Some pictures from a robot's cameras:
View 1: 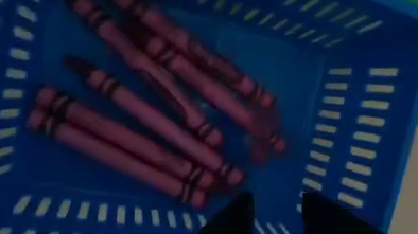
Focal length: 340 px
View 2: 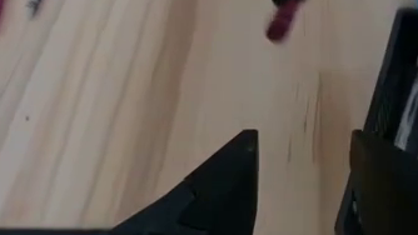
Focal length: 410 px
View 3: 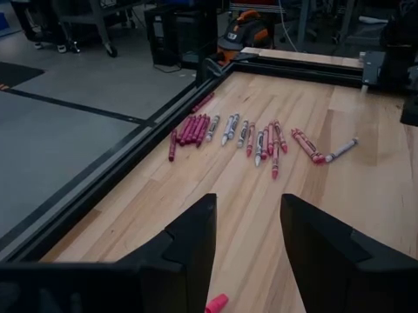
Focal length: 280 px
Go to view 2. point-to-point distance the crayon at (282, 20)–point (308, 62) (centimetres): 16.0
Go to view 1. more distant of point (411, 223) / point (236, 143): point (411, 223)
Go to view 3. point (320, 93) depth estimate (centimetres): 59.1
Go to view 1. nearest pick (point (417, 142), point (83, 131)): point (83, 131)
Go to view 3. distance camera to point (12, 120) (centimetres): 233.6
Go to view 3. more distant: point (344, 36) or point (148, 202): point (344, 36)
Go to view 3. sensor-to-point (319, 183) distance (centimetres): 38.5
